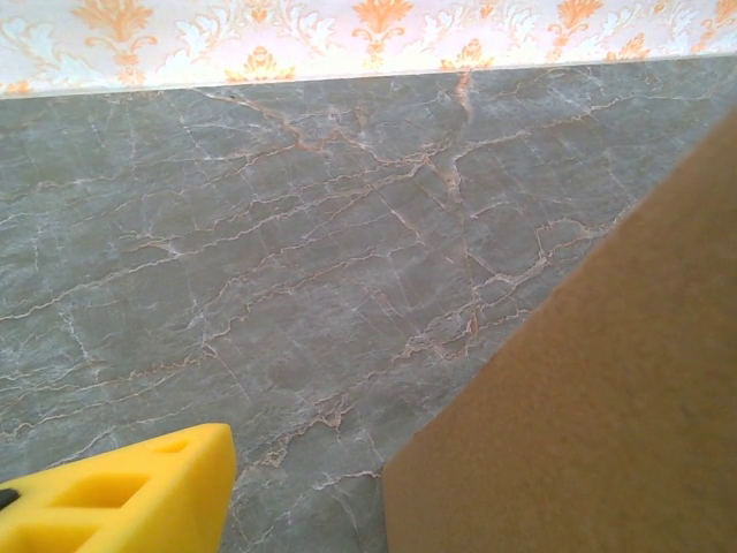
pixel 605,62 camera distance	12.4 in.
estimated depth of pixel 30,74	9.0 in.
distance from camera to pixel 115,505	2.8 in.
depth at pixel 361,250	7.9 in.
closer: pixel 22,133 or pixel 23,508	Pixel 23,508.
